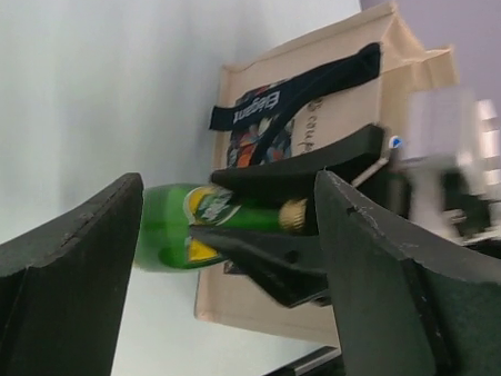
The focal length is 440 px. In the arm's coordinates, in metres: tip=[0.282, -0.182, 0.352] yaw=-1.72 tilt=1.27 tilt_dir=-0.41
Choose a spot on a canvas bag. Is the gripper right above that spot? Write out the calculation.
Canvas bag: pixel (230, 300)
Going straight down, the gripper lands at: (3, 232)
Offset right in the picture ≈ 0.240 m
Offset up in the picture ≈ -0.071 m
Picture right, in the arm's axes = (cos(yaw), sin(yaw)) = (cos(-1.72), sin(-1.72)) = (-0.149, -0.989)
Picture up, in the arm's axes = (-sin(yaw), cos(yaw)) = (0.989, -0.149)
Move = offset right × picture right + offset up × picture up = 0.240 × (-0.149, -0.989) + (-0.071) × (0.989, -0.149) = (-0.106, -0.227) m
Target = tip + move = (0.282, -0.182) + (-0.106, -0.227) = (0.176, -0.409) m
Distance to move = √((-0.106)² + (-0.227)²) = 0.251 m
Lined up (within 0.02 m)? 0.251 ≥ 0.02, so no
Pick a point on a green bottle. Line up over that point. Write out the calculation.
Green bottle: pixel (166, 248)
Going straight down, the gripper lands at: (3, 232)
Offset right in the picture ≈ 0.067 m
Offset up in the picture ≈ -0.018 m
Picture right, in the arm's axes = (cos(yaw), sin(yaw)) = (cos(-1.72), sin(-1.72)) = (-0.149, -0.989)
Picture up, in the arm's axes = (-sin(yaw), cos(yaw)) = (0.989, -0.149)
Move = offset right × picture right + offset up × picture up = 0.067 × (-0.149, -0.989) + (-0.018) × (0.989, -0.149) = (-0.028, -0.064) m
Target = tip + move = (0.282, -0.182) + (-0.028, -0.064) = (0.254, -0.246) m
Distance to move = √((-0.028)² + (-0.064)²) = 0.070 m
Lined up already (within 0.02 m)? 0.070 ≥ 0.02, so no
